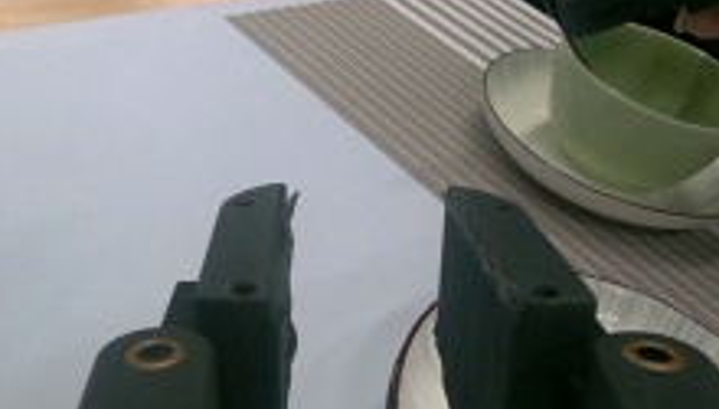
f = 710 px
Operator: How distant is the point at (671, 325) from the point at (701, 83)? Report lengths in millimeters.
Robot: 216 millimeters.
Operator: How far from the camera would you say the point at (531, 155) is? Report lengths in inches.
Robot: 16.2 inches.
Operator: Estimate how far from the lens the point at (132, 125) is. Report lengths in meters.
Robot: 0.385 meters.
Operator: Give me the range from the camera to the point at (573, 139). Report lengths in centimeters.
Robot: 44.0 centimeters.
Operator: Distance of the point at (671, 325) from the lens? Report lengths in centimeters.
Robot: 31.8 centimeters.
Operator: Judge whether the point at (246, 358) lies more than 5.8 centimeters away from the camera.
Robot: Yes.
